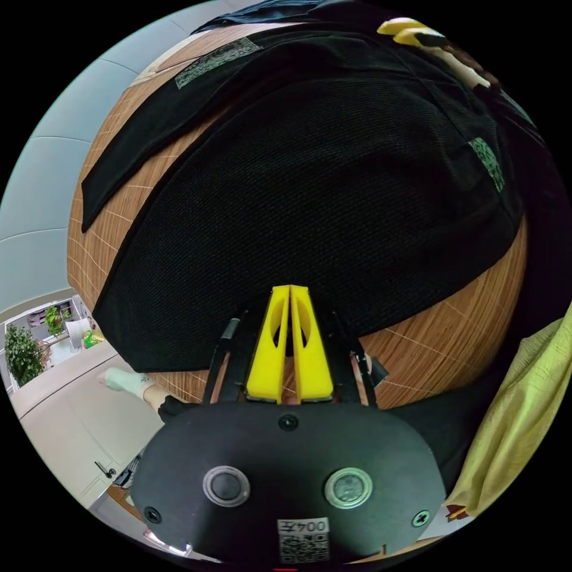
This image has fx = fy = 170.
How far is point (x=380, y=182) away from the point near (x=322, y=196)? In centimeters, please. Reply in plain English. The point near (x=322, y=196) lies at a distance from point (x=380, y=182) of about 10 cm.
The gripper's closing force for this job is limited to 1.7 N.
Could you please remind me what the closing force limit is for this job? The closing force limit for this job is 1.7 N.
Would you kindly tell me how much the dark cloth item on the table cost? I'm sorry, but the price of the dark cloth item can't be told from this photo.
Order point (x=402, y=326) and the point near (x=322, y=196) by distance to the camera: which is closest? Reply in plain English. In the depth comparison of point (x=402, y=326) and the point near (x=322, y=196), the closer one is the point near (x=322, y=196).
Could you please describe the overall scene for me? A wide, round fisheye view shows a gripper with yellow fingers reaching over black fabric spread on a wooden-looking surface. Yellowish-green cloth hangs at the right, and a second set of yellow fingers is visible near the top. Pale walls and some green plants can be seen in the background at the left.
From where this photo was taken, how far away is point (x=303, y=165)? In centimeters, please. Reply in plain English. In this image, the depth of point (x=303, y=165) is roughly 21 cm.
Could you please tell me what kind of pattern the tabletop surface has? Wood grain with thin pale lines
